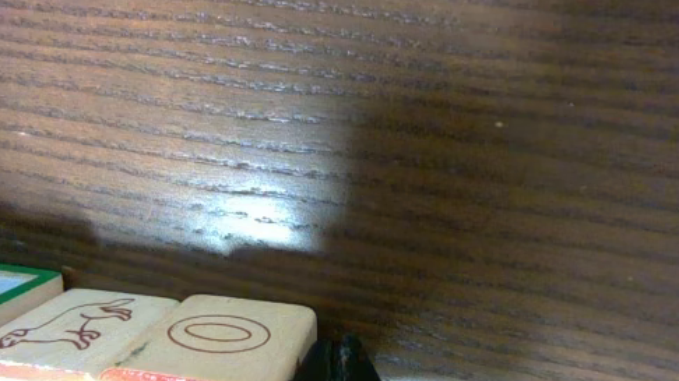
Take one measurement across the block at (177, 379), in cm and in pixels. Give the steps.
Real size ≈ 3.2 cm
Edges: (101, 379), (289, 379)
Apparent size = 289 - 101 = 188 px
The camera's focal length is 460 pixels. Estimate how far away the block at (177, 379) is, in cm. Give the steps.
Distance from the camera = focal length * real size / apparent size = 460 * 3.2 / 188 = 7.8 cm
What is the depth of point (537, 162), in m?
0.081
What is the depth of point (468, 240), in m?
0.086
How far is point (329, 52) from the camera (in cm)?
8.4
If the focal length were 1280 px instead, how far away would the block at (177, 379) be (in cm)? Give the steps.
Distance from the camera = focal length * real size / apparent size = 1280 * 3.2 / 188 = 21.8 cm
